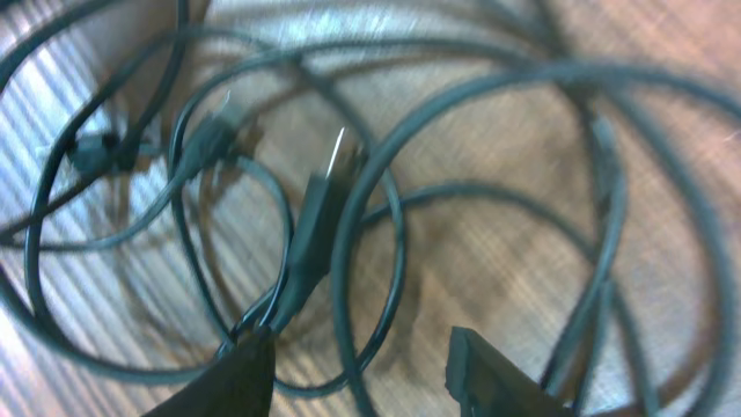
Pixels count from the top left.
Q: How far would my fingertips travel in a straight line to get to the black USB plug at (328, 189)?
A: Estimated at 4.1 centimetres.
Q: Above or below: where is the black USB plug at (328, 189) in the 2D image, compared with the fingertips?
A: The black USB plug at (328, 189) appears above the fingertips in the 2D image.
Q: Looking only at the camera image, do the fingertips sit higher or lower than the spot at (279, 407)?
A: The fingertips are higher in the camera image.
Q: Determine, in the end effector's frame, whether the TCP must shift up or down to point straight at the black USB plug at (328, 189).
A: The gripper should go up.
